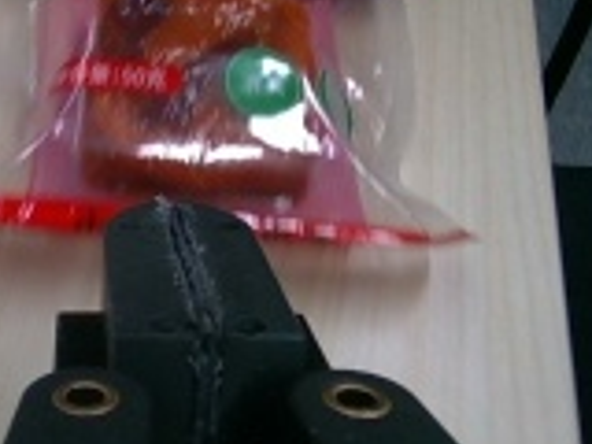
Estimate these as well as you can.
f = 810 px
What depth would a depth sensor at the camera report for the point at <253, 101>, in millimetres? Tell me briefly.

174 mm, roughly.

In this photo, does the red-black snack pack near <186, 53> lie less than 300 mm from the point the shot was taken from? Return a boolean.

True

For this image, determine the depth of the point at <590, 190>. [millimetres] Answer in a sentence.

The camera is 338 mm from the point at <590, 190>.

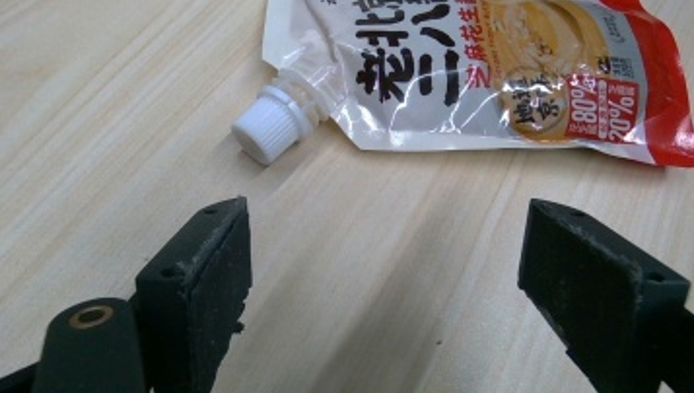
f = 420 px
What depth would a depth sensor at the camera report for the point at <451, 374>, in millimetres? Tell me briefly.

123 mm, roughly.

In this photo, does the capped pouch near <483, 69> lie less than 400 mm from the point the shot was taken from? Return a boolean.

True

For this image, determine the depth of the point at <411, 121>. [millimetres] Answer in a sentence.

The camera is 144 mm from the point at <411, 121>.

